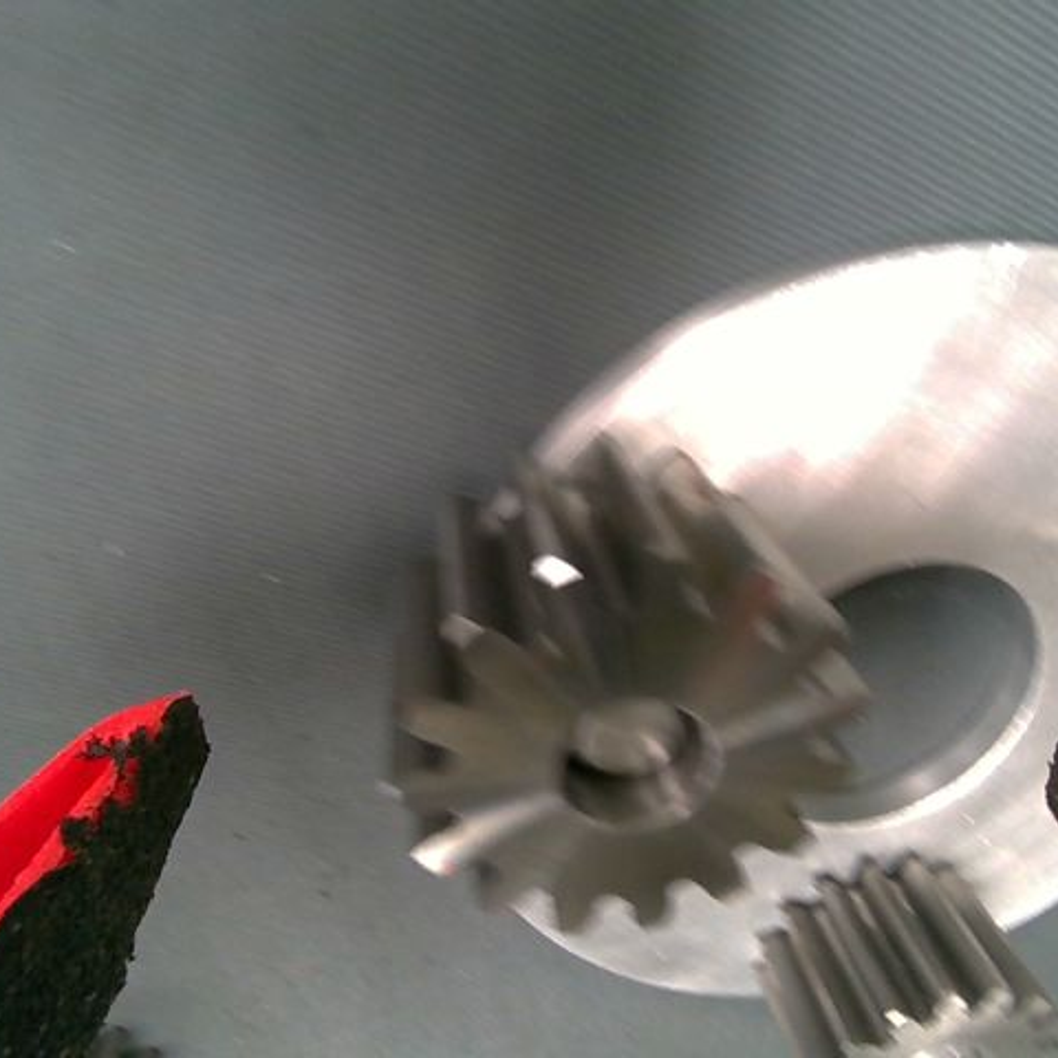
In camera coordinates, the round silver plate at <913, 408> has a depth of 107 mm.
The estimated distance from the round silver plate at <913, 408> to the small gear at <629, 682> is 55 mm.
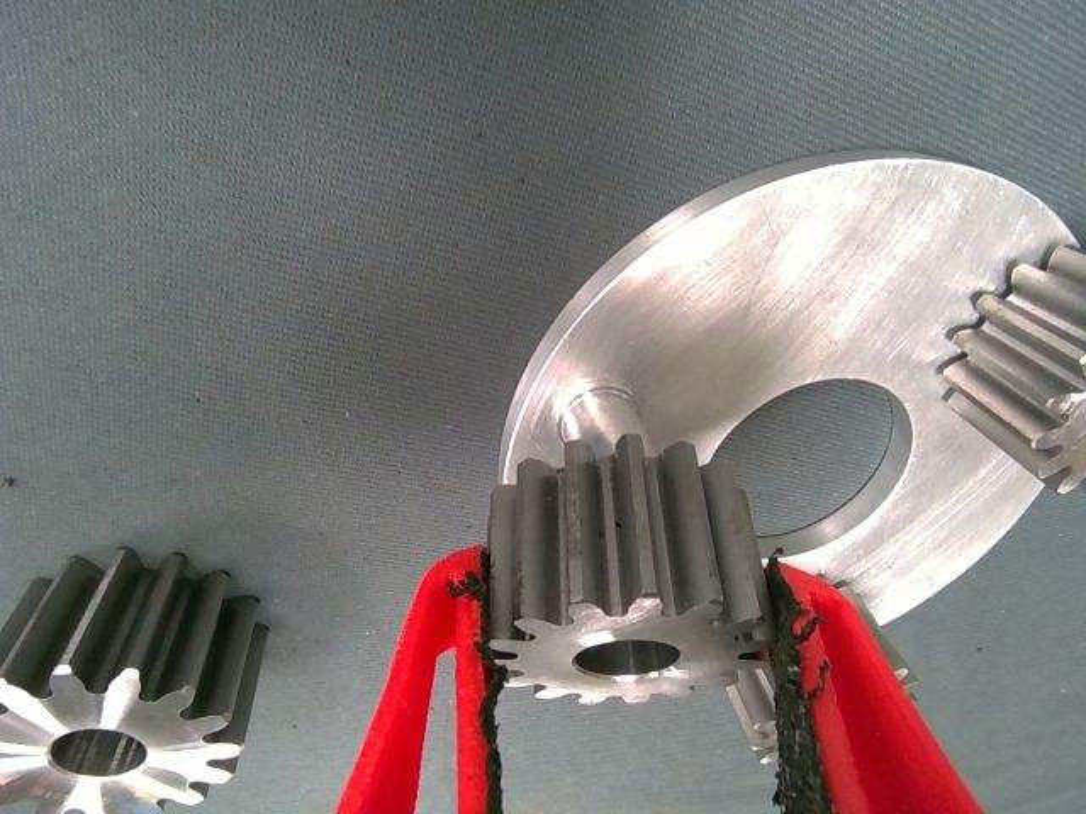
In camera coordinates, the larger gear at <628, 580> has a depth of 81 mm.
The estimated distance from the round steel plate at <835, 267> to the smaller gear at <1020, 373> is 40 mm.
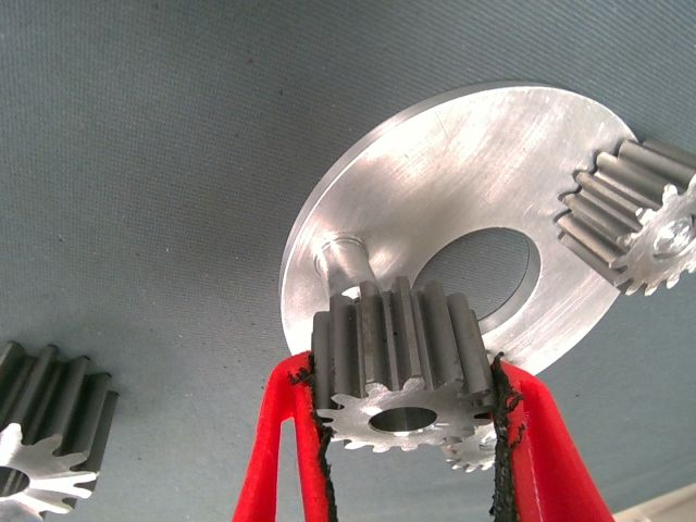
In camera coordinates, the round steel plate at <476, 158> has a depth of 121 mm.
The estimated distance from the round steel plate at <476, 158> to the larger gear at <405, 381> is 72 mm.
